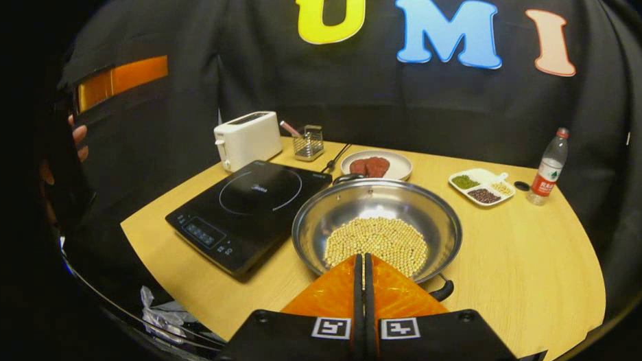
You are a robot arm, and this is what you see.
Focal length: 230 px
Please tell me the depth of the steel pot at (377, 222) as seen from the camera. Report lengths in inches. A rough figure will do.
16 inches.

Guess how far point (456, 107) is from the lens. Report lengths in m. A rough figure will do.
0.60 meters.

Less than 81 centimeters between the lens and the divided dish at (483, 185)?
Yep.

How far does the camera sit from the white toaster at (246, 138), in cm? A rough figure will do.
65 centimeters.

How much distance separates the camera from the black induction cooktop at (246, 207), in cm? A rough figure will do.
45 centimeters.

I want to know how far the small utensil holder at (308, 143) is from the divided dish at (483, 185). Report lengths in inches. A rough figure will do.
22 inches.

